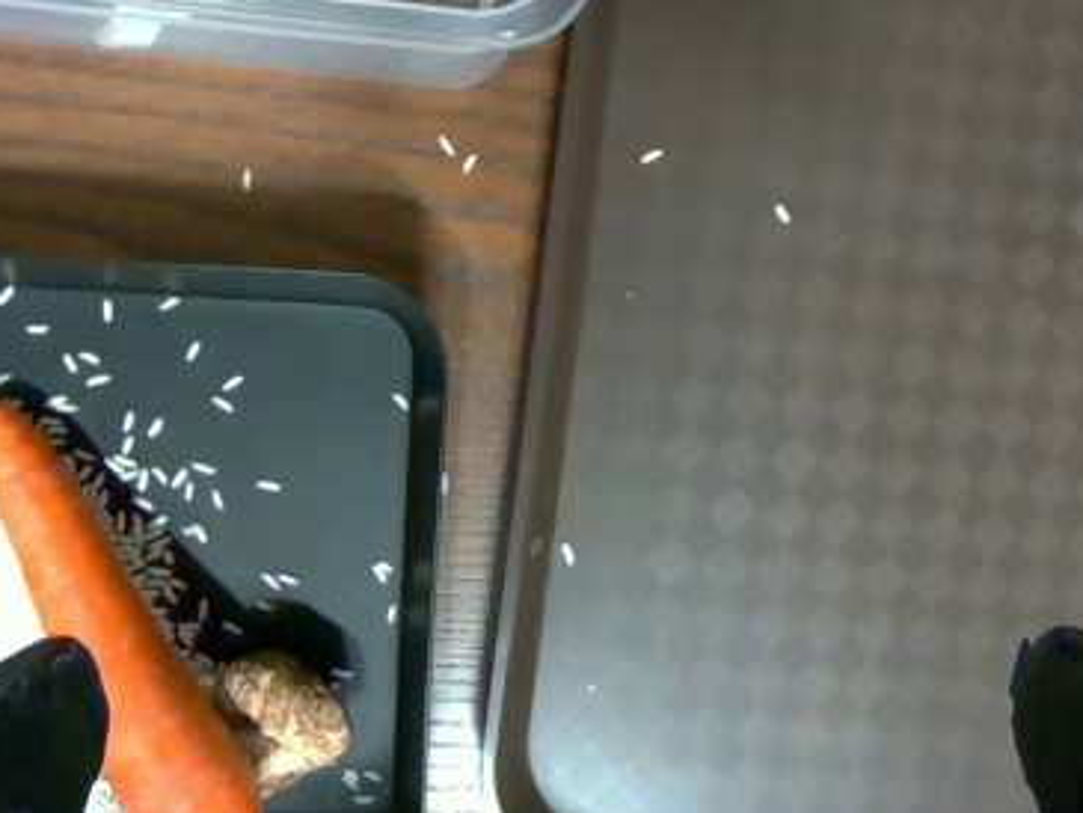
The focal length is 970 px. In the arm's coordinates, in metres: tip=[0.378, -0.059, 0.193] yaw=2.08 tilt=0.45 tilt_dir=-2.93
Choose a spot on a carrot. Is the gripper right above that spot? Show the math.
Carrot: at (182, 772)
Going straight down, the gripper lands at: (463, 432)
Error right in the picture ~ -0.073 m
Error up in the picture ~ -0.081 m
Picture right, in the arm's axes = (cos(yaw), sin(yaw)) = (cos(2.08), sin(2.08)) = (-0.487, 0.873)
Picture up, in the arm's axes = (-sin(yaw), cos(yaw)) = (-0.873, -0.487)
Move = error right * picture right + error up * picture up = -0.073 * (-0.487, 0.873) + (-0.081) * (-0.873, -0.487) = (0.106, -0.024) m
Goal = tip + move = (0.378, -0.059) + (0.106, -0.024) = (0.484, -0.083) m
Length of the move = sqrt(0.106**2 + (-0.024)**2) = 0.109 m
Lined up (within 0.02 m)? 0.109 >= 0.02, so no
